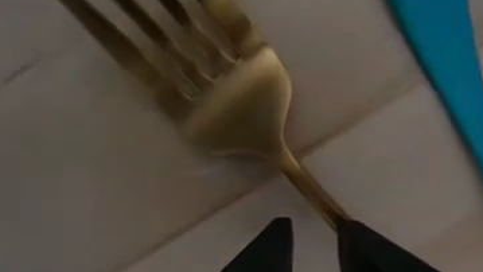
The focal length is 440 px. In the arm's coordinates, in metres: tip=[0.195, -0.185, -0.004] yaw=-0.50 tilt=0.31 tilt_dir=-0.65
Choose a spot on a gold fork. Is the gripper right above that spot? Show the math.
Gold fork: pixel (201, 73)
Spot straight below the gripper: (302, 216)
Error right in the image ≈ -0.025 m
Error up in the image ≈ 0.042 m
Image right, in the arm's axes = (cos(yaw), sin(yaw)) = (cos(-0.50), sin(-0.50)) = (0.878, -0.479)
Image up, in the arm's axes = (-sin(yaw), cos(yaw)) = (0.479, 0.878)
Move = error right · image right + error up · image up = -0.025 · (0.878, -0.479) + 0.042 · (0.479, 0.878) = (-0.002, 0.049) m
Goal = tip + move = (0.195, -0.185) + (-0.002, 0.049) = (0.193, -0.136) m
Distance to move = √((-0.002)² + 0.049²) = 0.049 m
Lined up (within 0.02 m)? 0.049 ≥ 0.02, so no
